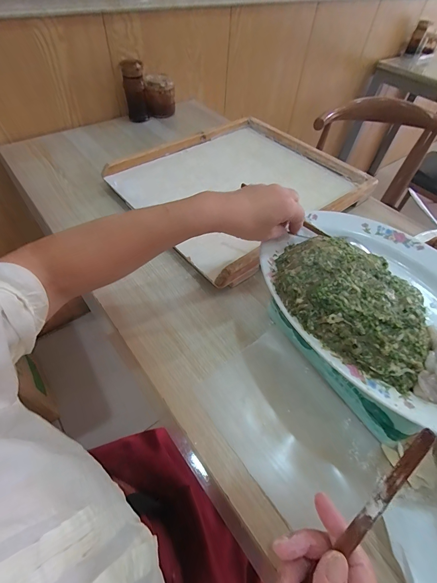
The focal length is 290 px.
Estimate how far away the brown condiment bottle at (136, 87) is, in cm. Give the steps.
Edge pixels: (130, 59), (140, 122)
True size ≈ 17.6 cm
Size in the image = sqrt((140 - 130)^2 + (122 - 59)^2) = 64 px
Depth = focal length * true size / size in the image = 290 * 17.6 / 64 = 79.8 cm
